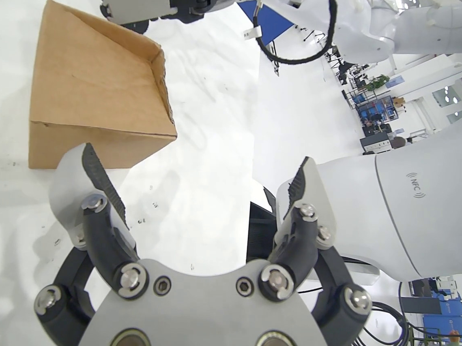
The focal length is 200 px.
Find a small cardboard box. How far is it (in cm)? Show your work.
Position in the image: (98, 88)
Opposite edges: (32, 83), (166, 88)
Size in pixels = √((166 − 32)² + (88 − 83)²) = 134 px
Physical size ≈ 8.0 cm
Distance from the camera = focal length × physical size / size in pixels = 200 × 8.0 / 134 = 11.9 cm
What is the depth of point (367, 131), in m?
5.706
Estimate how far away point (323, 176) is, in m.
0.359
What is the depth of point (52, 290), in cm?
6.6
